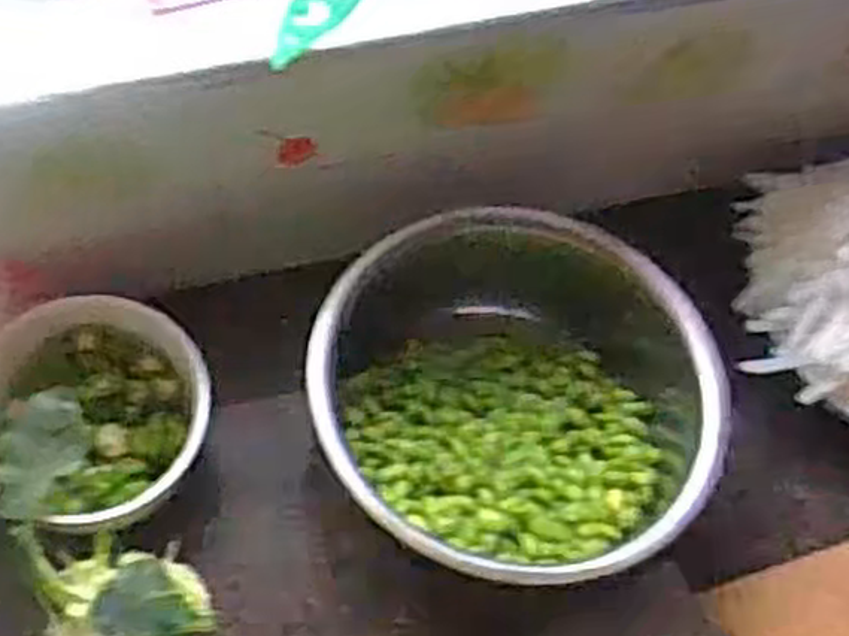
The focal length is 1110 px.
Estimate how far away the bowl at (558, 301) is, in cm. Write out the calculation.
Opposite edges: (303, 390), (731, 390)
True span: about 20.7 cm
Span in pixels = 731 - 303 = 428 px
Depth = focal length * true span / span in pixels = 1110 * 20.7 / 428 = 53.7 cm
